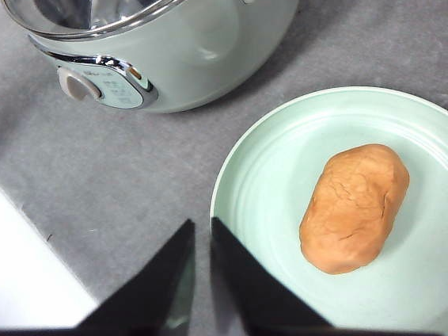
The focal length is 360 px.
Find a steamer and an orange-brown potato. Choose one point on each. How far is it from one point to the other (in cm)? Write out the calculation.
Steamer: pixel (179, 59), depth ≈ 26.5 cm
Orange-brown potato: pixel (354, 208), depth ≈ 21.7 cm
Difference in the image plane ≈ 14.9 cm
Depth difference = 26.5 - 21.7 = 4.8 cm
Straight-line distance = √(difference in the image plane² + depth difference²) = √(14.9² + 4.8²) = 15.7 cm
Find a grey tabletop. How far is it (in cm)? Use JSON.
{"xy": [99, 162], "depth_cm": 37.4}
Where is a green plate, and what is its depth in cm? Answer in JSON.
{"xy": [275, 169], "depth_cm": 29.8}
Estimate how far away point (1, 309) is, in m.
0.352
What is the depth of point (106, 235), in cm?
34.0
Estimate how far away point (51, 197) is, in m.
0.381
